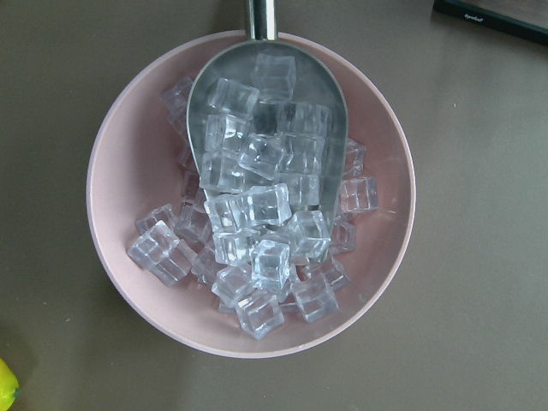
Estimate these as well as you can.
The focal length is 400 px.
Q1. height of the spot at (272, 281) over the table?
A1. Approx. 8.8 centimetres.

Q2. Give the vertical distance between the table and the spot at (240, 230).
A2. Approx. 8.5 centimetres.

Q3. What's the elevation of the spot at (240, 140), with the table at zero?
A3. Approx. 8.6 centimetres.

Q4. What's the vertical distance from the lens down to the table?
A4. Approx. 33.9 centimetres.

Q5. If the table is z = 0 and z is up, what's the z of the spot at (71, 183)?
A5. Approx. 0.0 centimetres.

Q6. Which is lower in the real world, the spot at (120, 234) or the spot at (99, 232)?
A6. The spot at (120, 234).

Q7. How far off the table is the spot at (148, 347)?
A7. Approx. 0.0 centimetres.

